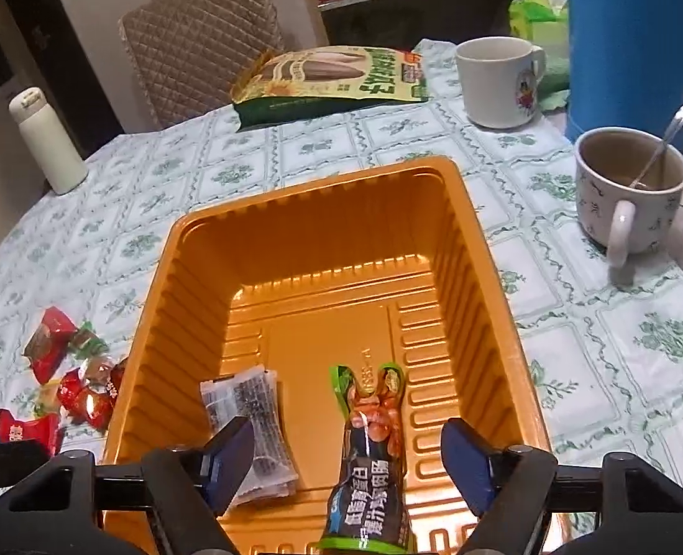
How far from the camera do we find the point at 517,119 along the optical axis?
16.95 inches

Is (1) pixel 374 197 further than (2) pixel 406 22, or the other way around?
(2) pixel 406 22

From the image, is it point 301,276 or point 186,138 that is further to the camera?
point 186,138

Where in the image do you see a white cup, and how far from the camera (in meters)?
(501, 79), 0.403 meters

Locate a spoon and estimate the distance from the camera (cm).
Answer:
[677,123], 26.0 cm

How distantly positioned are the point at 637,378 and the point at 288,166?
393 millimetres

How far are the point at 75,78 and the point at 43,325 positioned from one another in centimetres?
307.7

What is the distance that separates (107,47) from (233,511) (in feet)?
5.00

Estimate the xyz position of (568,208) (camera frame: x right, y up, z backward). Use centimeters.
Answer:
(18.3, 5.9, -34.2)

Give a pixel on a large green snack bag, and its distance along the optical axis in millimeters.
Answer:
(330, 79), 569 millimeters

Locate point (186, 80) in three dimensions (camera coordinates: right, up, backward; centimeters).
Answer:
(-43.2, 55.8, -116.9)

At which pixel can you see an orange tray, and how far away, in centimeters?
(324, 209), 33.0 centimeters

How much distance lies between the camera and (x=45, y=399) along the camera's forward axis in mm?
322

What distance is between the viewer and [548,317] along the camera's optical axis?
10.72 inches

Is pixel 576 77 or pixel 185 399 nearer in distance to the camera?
pixel 185 399

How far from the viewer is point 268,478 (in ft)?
0.74

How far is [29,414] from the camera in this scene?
0.33 meters

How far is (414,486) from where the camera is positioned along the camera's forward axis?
0.22m

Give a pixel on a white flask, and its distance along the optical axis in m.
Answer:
(48, 141), 0.602 m

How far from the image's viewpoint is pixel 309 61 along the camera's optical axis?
24.13 inches

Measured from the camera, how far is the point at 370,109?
54.9 cm

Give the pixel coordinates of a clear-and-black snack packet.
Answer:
(271, 443)

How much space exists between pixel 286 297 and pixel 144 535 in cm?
20.2
